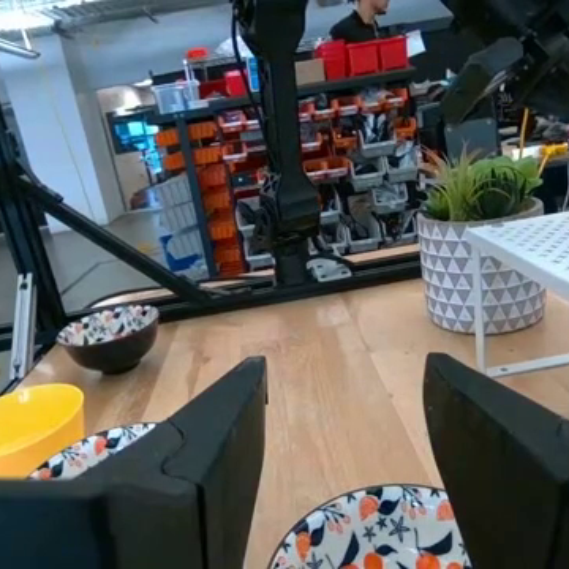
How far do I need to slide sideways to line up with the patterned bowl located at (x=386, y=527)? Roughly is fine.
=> It comes to 4 cm to the right.
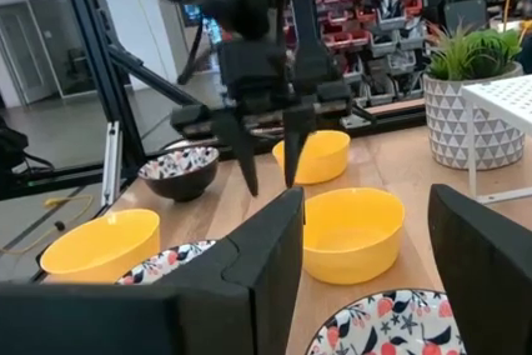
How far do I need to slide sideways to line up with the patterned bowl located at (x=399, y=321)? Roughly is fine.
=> It comes to 4 cm to the right.
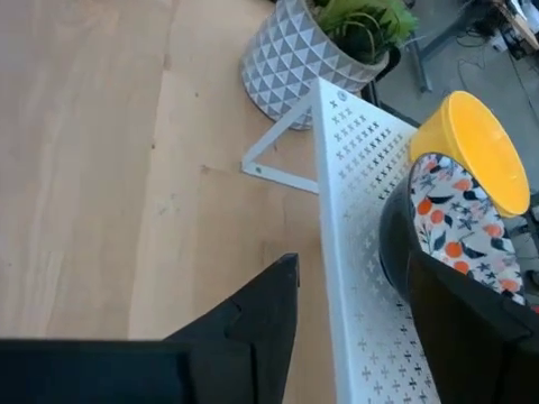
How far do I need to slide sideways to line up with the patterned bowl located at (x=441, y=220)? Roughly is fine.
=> It comes to 8 cm to the right.
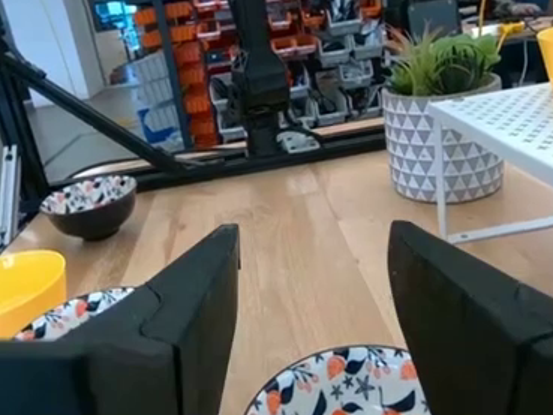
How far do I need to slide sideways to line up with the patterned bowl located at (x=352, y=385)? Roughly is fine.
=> It comes to 4 cm to the right.
